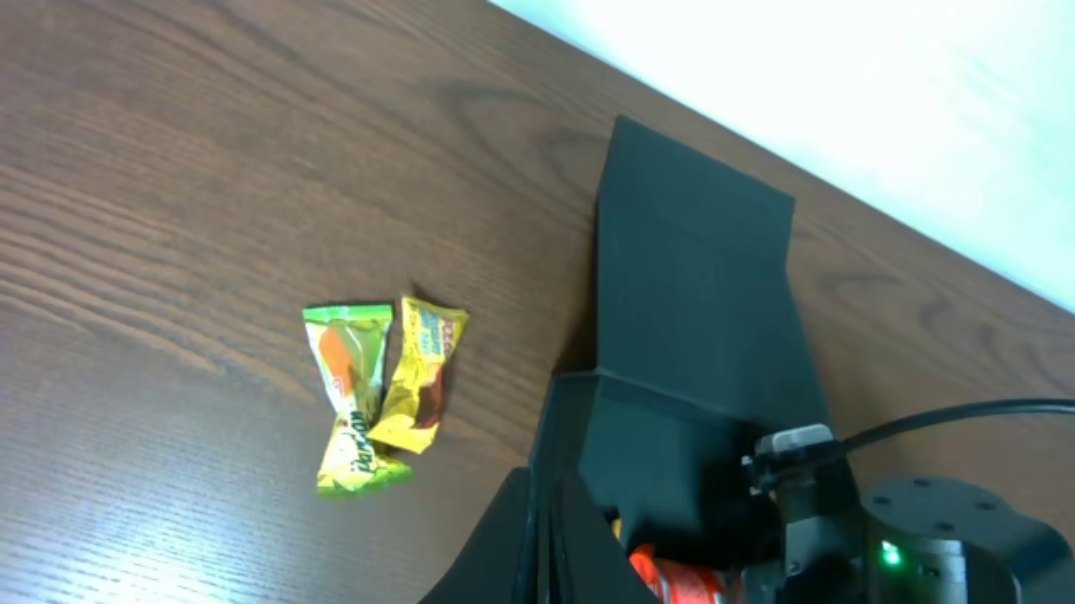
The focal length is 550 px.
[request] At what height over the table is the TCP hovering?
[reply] The drop is 0.306 m.
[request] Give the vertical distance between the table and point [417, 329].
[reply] Its height is 0.035 m.
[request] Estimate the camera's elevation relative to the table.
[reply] It's 0.400 m up.
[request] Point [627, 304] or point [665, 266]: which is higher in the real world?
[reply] It's point [627, 304].
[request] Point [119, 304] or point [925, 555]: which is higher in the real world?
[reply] It's point [925, 555].
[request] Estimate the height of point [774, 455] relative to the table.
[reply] It's 0.130 m up.
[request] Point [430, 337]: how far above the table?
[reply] Its height is 0.037 m.
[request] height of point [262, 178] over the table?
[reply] It's 0.000 m up.
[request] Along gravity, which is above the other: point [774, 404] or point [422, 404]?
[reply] Point [774, 404] is higher.
